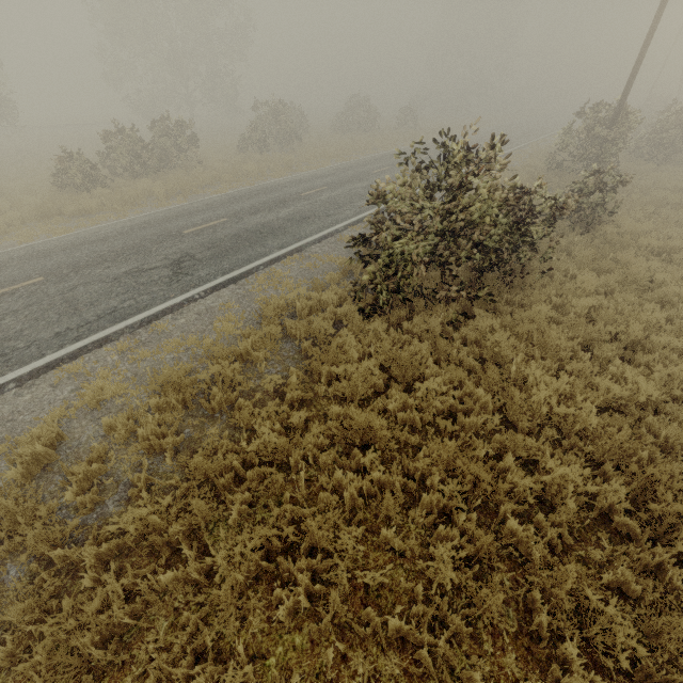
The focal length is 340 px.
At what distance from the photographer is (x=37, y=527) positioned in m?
3.51

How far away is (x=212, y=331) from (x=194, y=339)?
482 mm

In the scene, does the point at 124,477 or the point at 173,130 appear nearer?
the point at 124,477

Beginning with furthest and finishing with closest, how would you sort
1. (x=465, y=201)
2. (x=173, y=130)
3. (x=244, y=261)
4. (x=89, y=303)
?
(x=173, y=130) > (x=244, y=261) > (x=89, y=303) > (x=465, y=201)

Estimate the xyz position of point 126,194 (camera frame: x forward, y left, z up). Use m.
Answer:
(15.77, 9.93, 6.78)

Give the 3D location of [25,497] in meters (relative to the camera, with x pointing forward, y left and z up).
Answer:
(4.30, 3.99, -1.97)

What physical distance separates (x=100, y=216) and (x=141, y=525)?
549 inches

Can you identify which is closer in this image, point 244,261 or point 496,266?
point 496,266

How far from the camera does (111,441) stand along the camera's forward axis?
505 centimetres

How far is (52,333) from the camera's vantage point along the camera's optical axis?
6922mm

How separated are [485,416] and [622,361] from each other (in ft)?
11.8

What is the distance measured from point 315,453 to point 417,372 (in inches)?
84.5

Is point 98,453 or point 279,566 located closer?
point 279,566

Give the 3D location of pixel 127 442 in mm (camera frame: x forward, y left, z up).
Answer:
(5031, 3152, -1486)

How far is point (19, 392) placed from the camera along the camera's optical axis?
583 centimetres

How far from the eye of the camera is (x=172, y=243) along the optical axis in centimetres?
1060

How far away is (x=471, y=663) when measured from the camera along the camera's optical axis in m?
3.21

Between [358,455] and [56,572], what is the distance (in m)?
3.66

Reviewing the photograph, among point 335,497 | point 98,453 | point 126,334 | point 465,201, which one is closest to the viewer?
point 335,497

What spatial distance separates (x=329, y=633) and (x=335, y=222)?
1153 cm

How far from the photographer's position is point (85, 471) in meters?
4.38

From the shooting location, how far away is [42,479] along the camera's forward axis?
4562 millimetres
